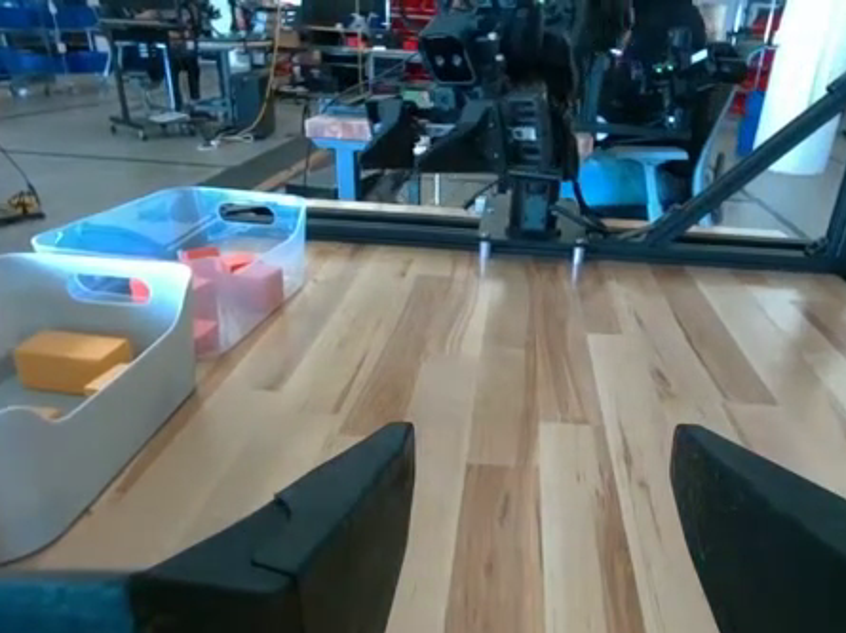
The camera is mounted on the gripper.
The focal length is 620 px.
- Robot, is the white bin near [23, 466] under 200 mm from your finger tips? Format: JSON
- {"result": false}
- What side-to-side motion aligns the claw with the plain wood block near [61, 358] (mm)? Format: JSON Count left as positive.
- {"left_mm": 292}
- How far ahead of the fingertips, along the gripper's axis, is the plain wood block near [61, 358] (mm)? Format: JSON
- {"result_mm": 268}
